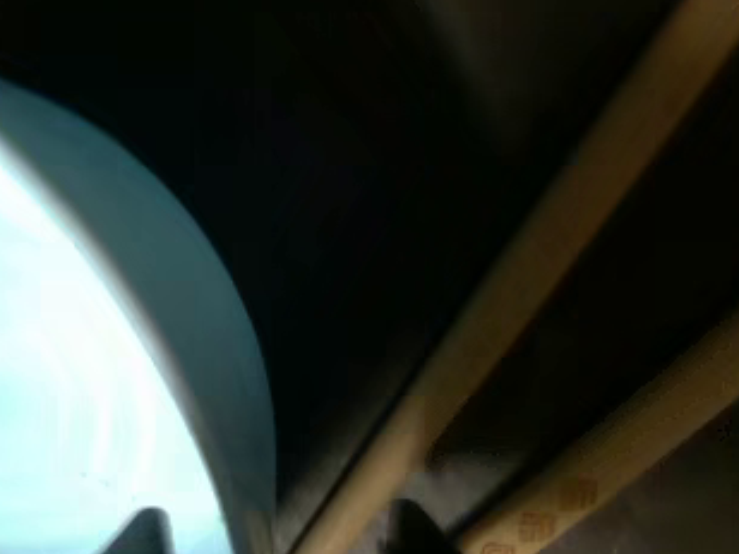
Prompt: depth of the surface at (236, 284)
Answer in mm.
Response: 108 mm

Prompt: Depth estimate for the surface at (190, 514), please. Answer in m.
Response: 0.117 m

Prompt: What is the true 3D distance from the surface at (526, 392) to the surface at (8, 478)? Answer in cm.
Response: 8.2 cm

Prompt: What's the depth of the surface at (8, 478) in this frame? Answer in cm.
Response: 12.0 cm

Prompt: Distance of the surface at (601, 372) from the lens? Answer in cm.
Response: 10.4 cm

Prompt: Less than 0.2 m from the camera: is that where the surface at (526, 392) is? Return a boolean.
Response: true

